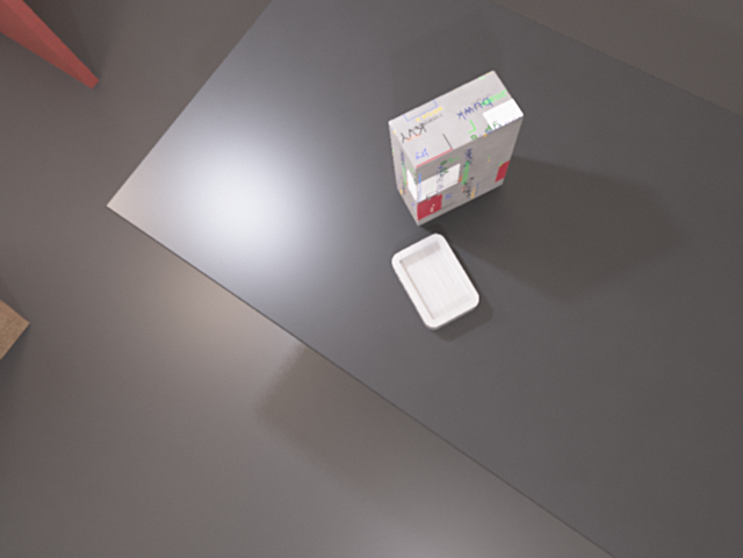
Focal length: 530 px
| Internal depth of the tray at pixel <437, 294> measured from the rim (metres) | 0.012 |
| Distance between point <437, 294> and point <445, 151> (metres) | 0.198 |
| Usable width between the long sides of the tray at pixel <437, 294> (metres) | 0.057 |
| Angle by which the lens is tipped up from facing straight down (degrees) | 16 |
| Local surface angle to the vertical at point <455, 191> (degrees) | 0 |
